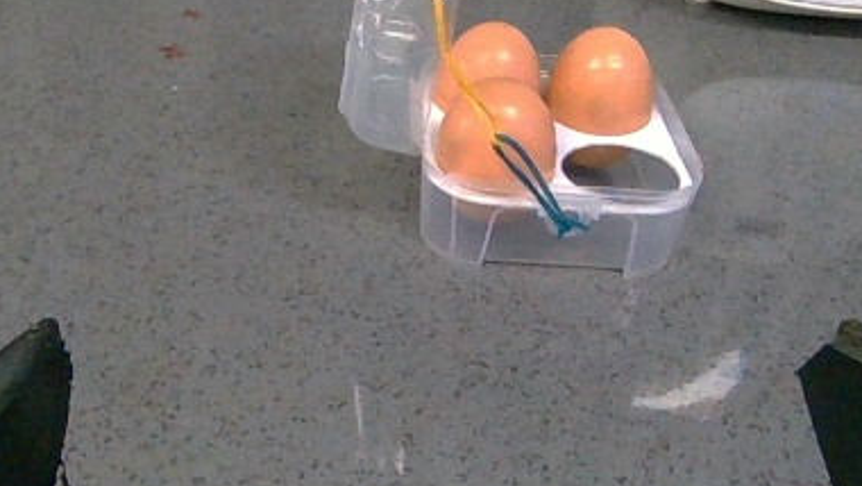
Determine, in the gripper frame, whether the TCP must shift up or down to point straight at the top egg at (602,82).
Down.
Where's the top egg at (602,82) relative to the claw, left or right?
Right.
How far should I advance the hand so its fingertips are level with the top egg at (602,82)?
9.0 in.
